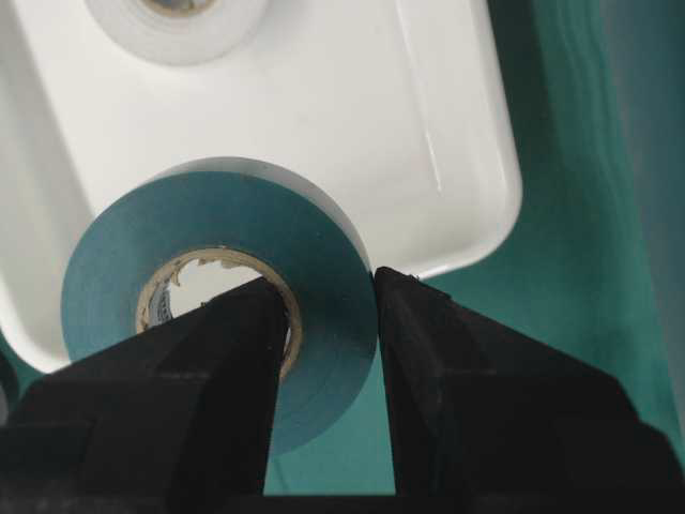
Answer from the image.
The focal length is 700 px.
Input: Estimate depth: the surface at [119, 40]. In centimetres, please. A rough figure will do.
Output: around 28 centimetres
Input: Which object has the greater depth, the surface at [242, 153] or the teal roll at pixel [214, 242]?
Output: the surface at [242, 153]
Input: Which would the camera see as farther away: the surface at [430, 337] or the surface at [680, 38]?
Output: the surface at [680, 38]
